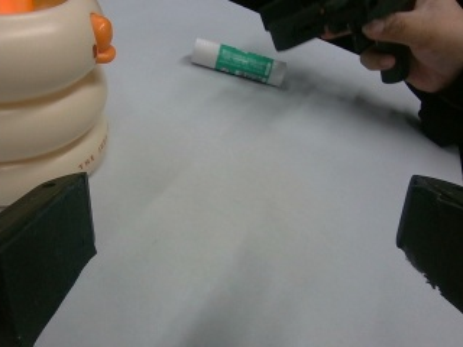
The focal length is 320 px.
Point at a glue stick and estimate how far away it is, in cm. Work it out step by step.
Position in the image: (219, 57)
Edges: (194, 50), (284, 75)
Apparent span = √((284 − 194)² + (75 − 50)²) = 93 px
True span ≈ 9.5 cm
Distance = focal length × true span / apparent span = 320 × 9.5 / 93 = 32.7 cm
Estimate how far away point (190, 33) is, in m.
0.383
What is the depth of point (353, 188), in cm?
24.8
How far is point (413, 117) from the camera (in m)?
0.363
